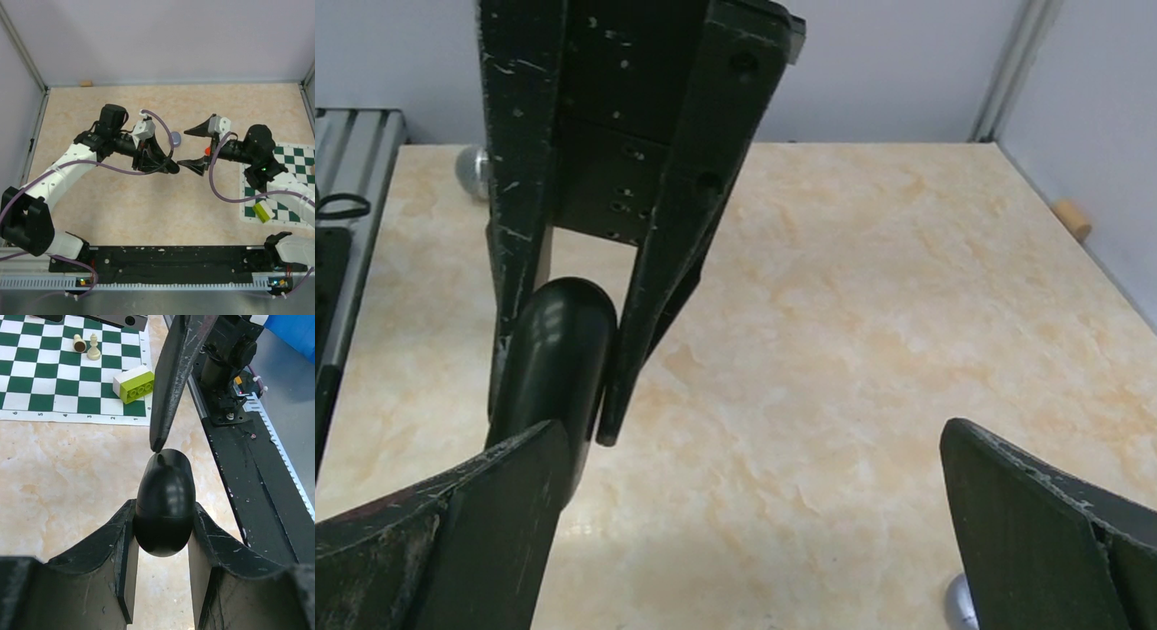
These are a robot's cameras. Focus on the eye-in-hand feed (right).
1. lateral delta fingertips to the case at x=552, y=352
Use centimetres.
left 5.0cm
